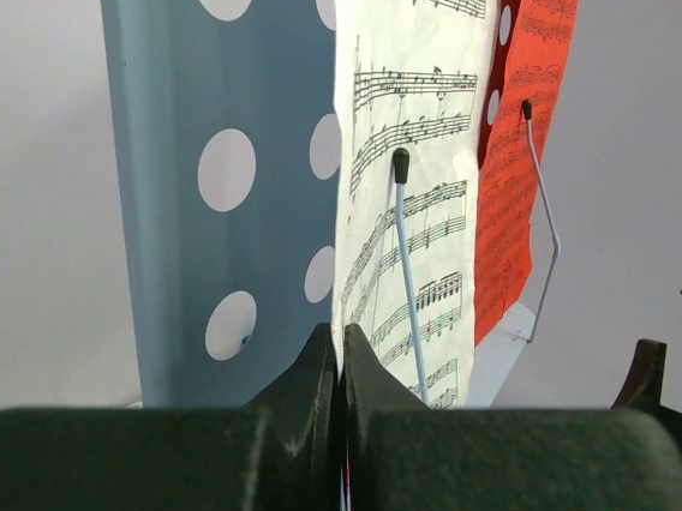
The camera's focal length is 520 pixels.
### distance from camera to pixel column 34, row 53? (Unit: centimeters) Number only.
49.0

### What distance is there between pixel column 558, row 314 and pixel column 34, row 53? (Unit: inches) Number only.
32.4

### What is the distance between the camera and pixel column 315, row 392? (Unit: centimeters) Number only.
9.0

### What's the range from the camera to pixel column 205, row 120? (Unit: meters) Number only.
0.111

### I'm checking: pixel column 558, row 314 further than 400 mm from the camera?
yep

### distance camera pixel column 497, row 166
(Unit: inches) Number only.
12.7

